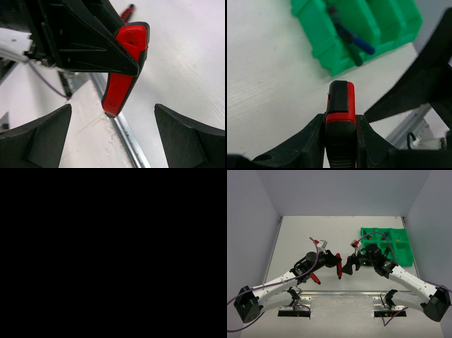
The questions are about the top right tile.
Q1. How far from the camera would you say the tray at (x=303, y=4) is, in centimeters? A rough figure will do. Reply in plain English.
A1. The tray at (x=303, y=4) has a depth from the camera of 37 cm.

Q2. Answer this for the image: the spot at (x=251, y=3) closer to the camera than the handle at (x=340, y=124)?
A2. No.

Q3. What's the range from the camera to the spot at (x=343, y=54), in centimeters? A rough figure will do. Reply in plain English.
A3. The spot at (x=343, y=54) lies at roughly 41 cm from the camera.

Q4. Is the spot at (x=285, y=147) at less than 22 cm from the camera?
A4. Yes.

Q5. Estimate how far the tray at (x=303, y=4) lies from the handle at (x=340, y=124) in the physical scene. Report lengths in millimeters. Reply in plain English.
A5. The vector from the handle at (x=340, y=124) to the tray at (x=303, y=4) has a length of 314 mm.

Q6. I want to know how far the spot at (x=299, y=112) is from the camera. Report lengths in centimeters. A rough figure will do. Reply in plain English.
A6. In this image, the depth of the spot at (x=299, y=112) is roughly 35 cm.

